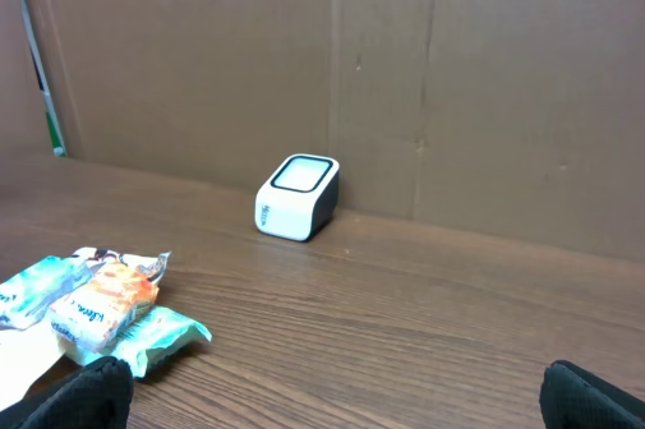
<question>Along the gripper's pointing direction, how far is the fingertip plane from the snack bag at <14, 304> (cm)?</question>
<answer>20.7 cm</answer>
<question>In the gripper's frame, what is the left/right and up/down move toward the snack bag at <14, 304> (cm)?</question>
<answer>left: 27.3 cm, then down: 12.6 cm</answer>
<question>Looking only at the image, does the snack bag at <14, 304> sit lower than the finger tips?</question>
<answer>no</answer>
